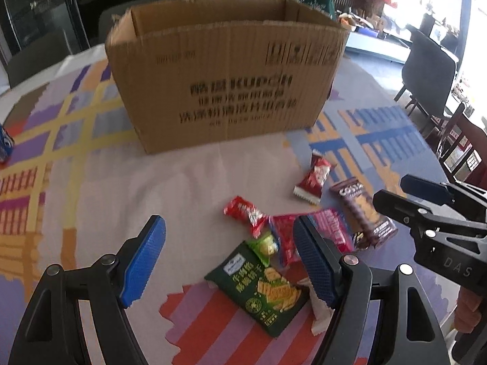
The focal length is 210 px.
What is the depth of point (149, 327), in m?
0.139
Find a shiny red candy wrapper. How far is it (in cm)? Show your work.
Position in the image: (240, 209)
Edge pixels: (230, 202), (262, 227)
Apparent size = √((262 - 230)² + (227 - 202)²) = 41 px
Real size ≈ 4.0 cm
Depth = focal length × real size / apparent size = 210 × 4.0 / 41 = 20.5 cm
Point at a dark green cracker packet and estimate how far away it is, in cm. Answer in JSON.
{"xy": [257, 289], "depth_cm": 15.7}
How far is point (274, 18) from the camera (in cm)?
25.7
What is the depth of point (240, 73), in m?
0.178
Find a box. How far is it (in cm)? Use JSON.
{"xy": [201, 69], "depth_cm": 16.7}
